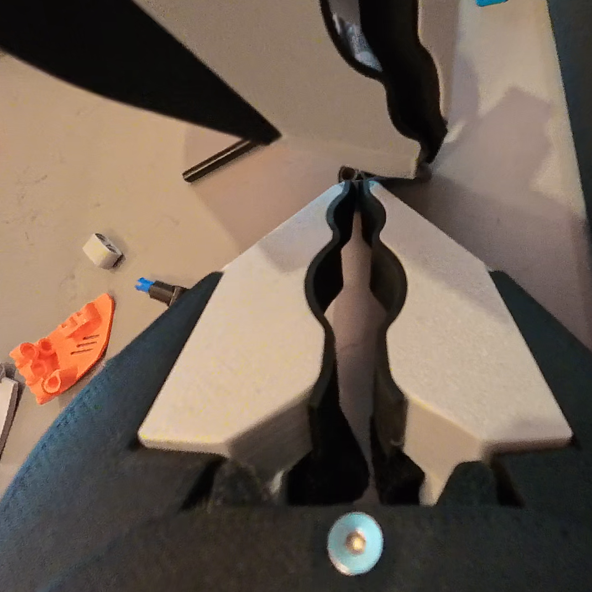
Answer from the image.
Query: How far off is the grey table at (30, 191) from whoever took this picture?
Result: 22.4 cm.
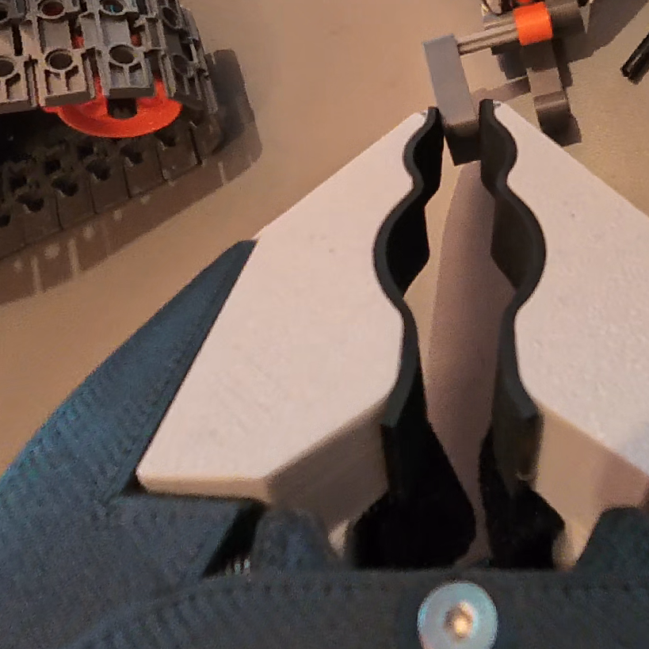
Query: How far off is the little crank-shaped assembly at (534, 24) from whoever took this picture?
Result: 13.1 cm.
